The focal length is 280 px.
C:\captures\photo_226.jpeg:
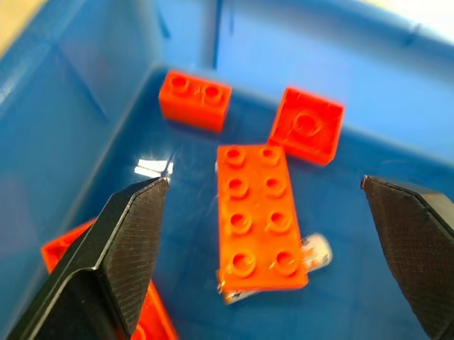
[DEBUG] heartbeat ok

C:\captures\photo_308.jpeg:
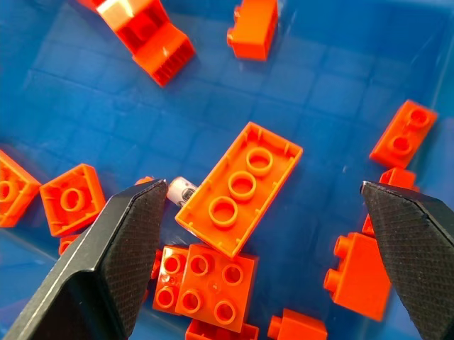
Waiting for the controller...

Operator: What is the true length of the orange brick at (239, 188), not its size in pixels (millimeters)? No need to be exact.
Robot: 60
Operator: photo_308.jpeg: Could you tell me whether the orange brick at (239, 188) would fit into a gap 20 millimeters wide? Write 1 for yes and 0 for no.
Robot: 0
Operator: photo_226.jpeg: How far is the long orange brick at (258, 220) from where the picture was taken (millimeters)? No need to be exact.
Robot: 119
